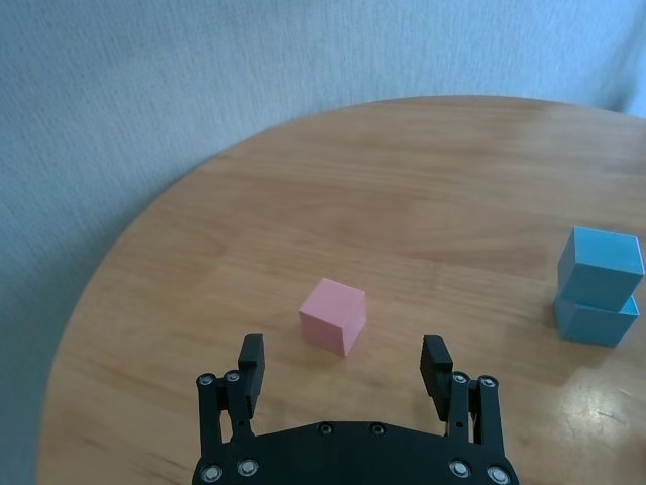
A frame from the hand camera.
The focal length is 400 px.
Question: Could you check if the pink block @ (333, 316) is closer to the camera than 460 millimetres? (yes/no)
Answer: yes

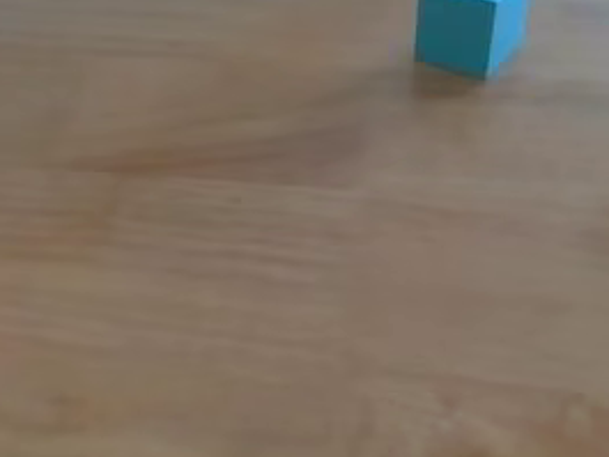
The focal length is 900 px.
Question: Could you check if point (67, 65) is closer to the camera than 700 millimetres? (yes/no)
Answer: yes

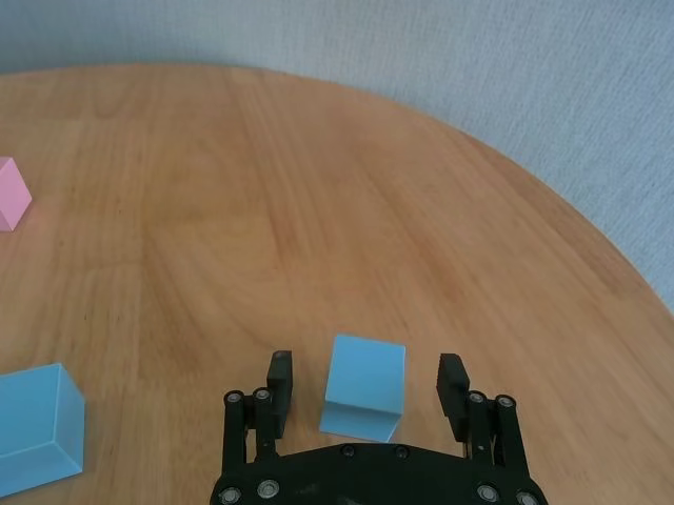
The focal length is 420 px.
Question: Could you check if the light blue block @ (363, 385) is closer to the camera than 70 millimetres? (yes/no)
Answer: no

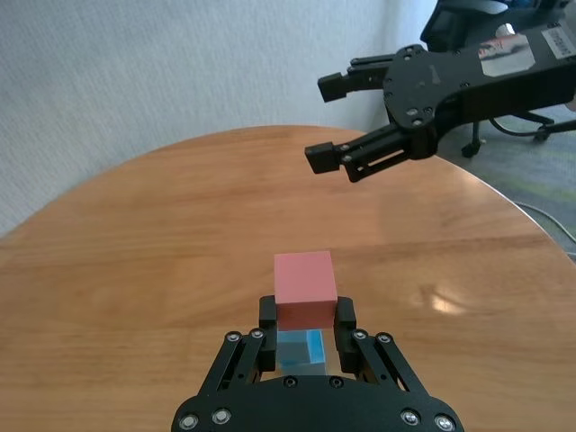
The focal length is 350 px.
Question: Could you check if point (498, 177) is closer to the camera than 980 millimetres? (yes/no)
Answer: no

